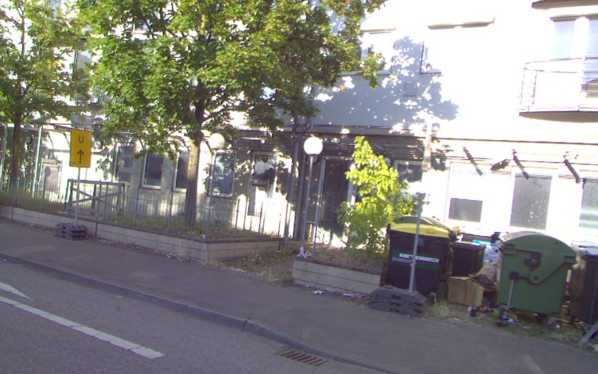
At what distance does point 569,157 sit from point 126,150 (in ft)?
48.9

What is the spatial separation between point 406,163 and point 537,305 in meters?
7.05

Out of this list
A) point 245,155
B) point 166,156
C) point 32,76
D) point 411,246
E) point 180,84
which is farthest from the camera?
point 166,156

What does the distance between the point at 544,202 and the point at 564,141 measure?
1.54 meters

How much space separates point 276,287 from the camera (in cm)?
889

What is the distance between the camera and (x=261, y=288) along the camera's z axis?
8.62m

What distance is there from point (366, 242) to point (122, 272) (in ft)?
17.6

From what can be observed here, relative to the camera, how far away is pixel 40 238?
36.3 ft

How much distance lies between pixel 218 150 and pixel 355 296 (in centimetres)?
418

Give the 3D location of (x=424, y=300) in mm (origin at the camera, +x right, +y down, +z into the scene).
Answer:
(1988, 1750, 8014)

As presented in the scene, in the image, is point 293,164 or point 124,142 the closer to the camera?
point 293,164

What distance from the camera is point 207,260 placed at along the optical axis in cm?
1032

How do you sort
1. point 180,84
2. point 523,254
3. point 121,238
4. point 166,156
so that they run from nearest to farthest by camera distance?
point 523,254, point 180,84, point 121,238, point 166,156

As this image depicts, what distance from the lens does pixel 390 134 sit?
14.8 meters

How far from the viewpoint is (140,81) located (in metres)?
10.3

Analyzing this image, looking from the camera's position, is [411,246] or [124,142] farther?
[124,142]

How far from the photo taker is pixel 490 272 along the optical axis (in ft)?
30.3

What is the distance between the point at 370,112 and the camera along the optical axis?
15213mm

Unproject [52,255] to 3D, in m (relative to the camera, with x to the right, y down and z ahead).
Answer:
(-4.95, 1.32, 9.23)

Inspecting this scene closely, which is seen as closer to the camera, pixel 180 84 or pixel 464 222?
pixel 180 84

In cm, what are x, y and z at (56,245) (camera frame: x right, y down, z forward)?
(-545, 127, 1040)

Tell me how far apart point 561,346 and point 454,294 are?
2408mm

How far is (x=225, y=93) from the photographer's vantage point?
962cm
